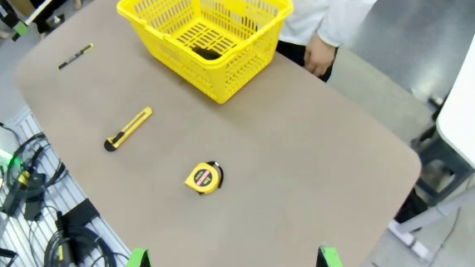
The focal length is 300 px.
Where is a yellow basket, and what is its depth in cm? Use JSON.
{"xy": [195, 10], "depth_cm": 79.0}
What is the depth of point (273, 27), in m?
0.573
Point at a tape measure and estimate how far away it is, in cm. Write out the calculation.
Location: (206, 178)
Edges: (196, 191), (218, 163)
Size in the image = sqrt((218 - 196)^2 + (191 - 163)^2) = 36 px
Real size: about 7.6 cm
Depth = focal length * real size / size in the image = 300 * 7.6 / 36 = 63.3 cm
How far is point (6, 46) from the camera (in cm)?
230.7
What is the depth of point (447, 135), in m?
0.656
